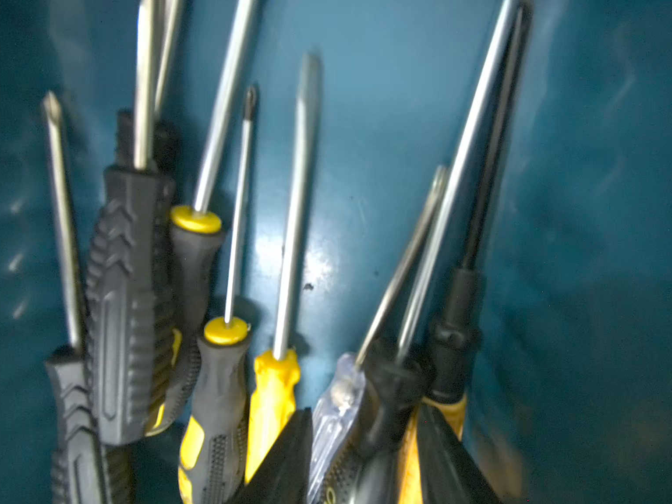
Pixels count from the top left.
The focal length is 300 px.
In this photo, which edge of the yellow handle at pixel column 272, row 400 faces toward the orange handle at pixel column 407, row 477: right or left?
right
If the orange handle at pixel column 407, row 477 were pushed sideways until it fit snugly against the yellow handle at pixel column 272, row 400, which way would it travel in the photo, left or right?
left
